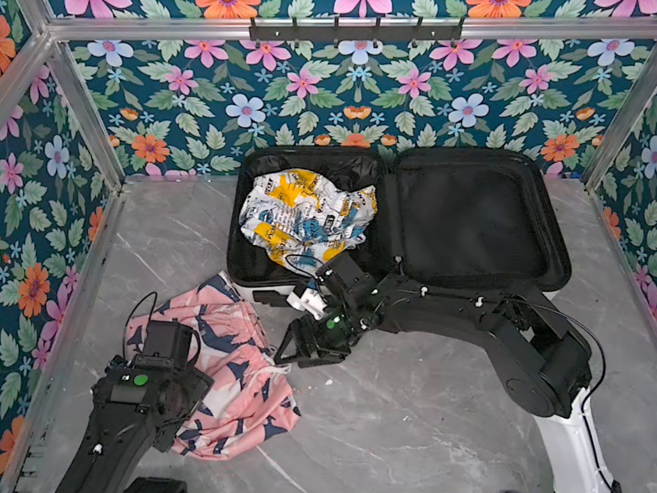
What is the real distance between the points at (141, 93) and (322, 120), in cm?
39.7
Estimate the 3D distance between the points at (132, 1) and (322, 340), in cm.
70.3
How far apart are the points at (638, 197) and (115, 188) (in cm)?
122.3
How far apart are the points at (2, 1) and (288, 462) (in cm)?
91.9
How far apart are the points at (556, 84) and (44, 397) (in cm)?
119.2
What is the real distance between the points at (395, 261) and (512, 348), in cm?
41.7
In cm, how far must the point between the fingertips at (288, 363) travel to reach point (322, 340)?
10.4
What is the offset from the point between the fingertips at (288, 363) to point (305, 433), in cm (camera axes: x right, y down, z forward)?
3.2, 11.0, -3.6
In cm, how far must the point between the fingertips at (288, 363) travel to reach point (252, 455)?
15.8
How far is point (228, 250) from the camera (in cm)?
96.2
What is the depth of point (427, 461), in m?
0.823
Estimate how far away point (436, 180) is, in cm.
111.2
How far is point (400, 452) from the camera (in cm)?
83.2
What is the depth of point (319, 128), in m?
1.148
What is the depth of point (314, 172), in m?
1.123
